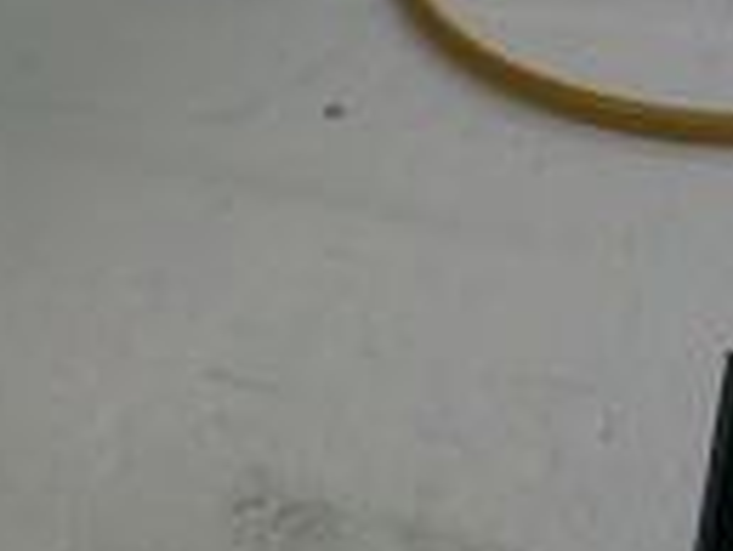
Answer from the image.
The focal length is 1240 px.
How far from the point at (x=491, y=190) is the point at (x=133, y=201), in centimetres? Digits only. Answer: 7.0
Give me the range from the camera to the point at (x=349, y=502). (in centimetres) Digits only. Answer: 19.8
How far is the point at (x=457, y=82) from the point at (x=349, y=502), in centimetres? Digits only. Answer: 10.2
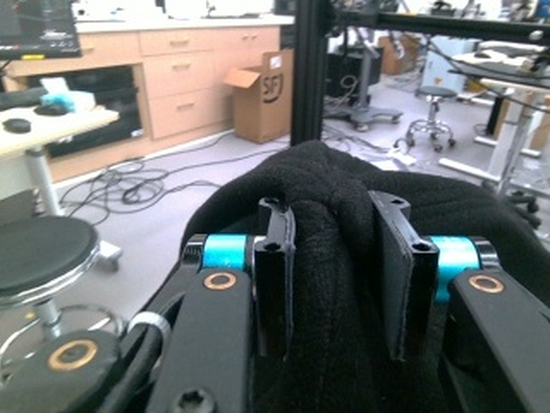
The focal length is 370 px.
How far from the point at (x=399, y=19) is the point at (x=525, y=367), in centimetres? Digits only. Answer: 106.5
Give me the range from the camera to the point at (x=399, y=19). (in centimetres) Digits only. Answer: 94.1
How far is the point at (x=31, y=135) from the point at (x=28, y=73), in centimetres? Digits only. Answer: 102.1
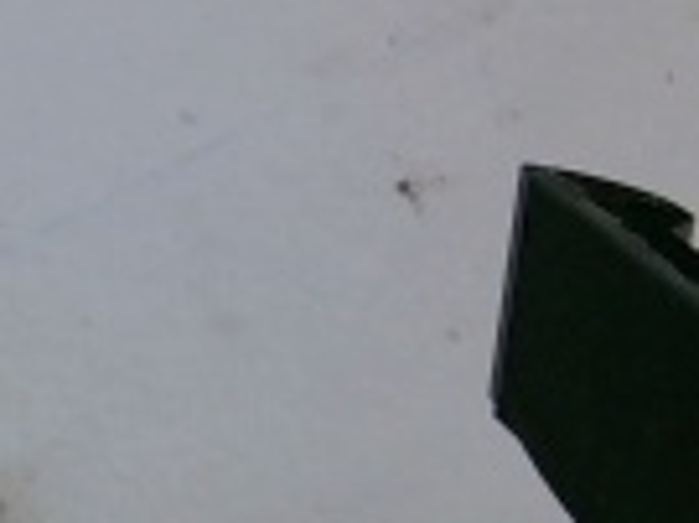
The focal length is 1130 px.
How far from the point at (x=484, y=473) is the point at (x=530, y=54), in centimetres? Digits only. Answer: 13.4
Give me the range from the camera to the point at (x=468, y=116). (in centimetres) Digits only. Answer: 30.1
How far is the point at (x=204, y=2) from the point at (x=44, y=339), in centimetres? Digits only. Answer: 12.8
